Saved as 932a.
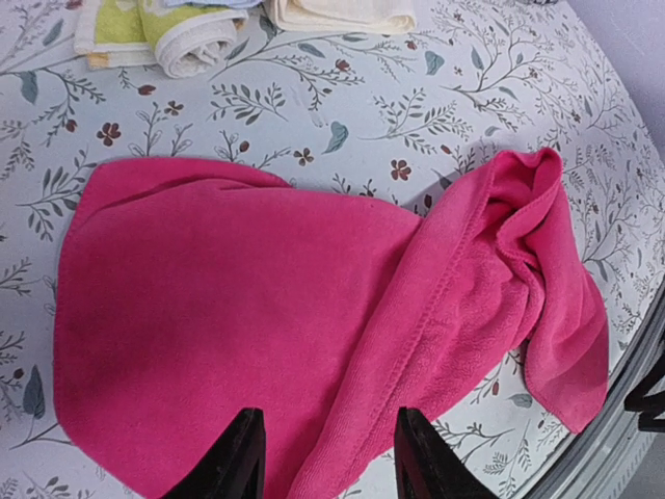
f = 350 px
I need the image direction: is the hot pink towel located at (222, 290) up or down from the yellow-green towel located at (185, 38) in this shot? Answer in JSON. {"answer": "down"}
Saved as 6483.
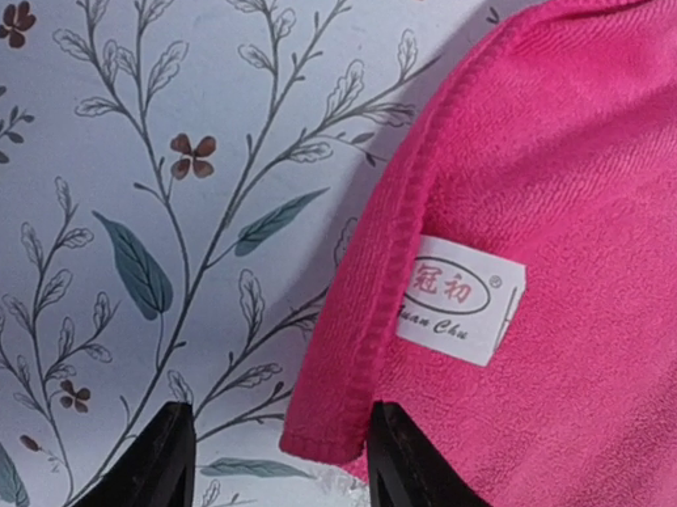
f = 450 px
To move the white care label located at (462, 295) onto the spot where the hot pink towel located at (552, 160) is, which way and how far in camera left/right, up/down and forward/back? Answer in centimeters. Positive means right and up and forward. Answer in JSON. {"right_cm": 3.2, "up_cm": 3.3, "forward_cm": 1.0}
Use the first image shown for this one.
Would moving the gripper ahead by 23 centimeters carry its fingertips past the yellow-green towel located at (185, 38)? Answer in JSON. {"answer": true}
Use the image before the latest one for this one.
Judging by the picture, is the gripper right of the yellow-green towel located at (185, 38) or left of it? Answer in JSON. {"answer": "right"}
